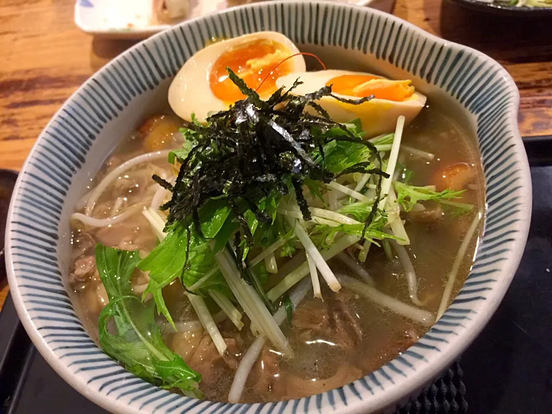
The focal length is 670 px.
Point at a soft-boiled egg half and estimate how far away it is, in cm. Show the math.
Position in the image: (357, 89)
Edge pixels: (277, 79), (420, 110)
Span in the image = √((420 − 277)² + (110 − 79)²) = 146 px
True span ≈ 5.6 cm
Distance from the camera = focal length × true span / span in the image = 670 × 5.6 / 146 = 25.7 cm
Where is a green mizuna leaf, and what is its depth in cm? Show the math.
Position in the image: (137, 328)
Edge pixels: (96, 246), (189, 395)
Span in the image = √((189 − 96)² + (395 − 246)²) = 176 px
True span ≈ 5.9 cm
Distance from the camera = focal length × true span / span in the image = 670 × 5.9 / 176 = 22.5 cm
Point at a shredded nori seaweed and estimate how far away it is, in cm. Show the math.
Position in the image: (259, 156)
Edge pixels: (162, 206), (372, 97)
Span in the image = √((372 − 162)² + (206 − 97)²) = 237 px
True span ≈ 7.7 cm
Distance from the camera = focal length × true span / span in the image = 670 × 7.7 / 237 = 21.8 cm
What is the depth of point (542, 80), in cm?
29.6
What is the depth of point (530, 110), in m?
0.28
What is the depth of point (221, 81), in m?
0.28
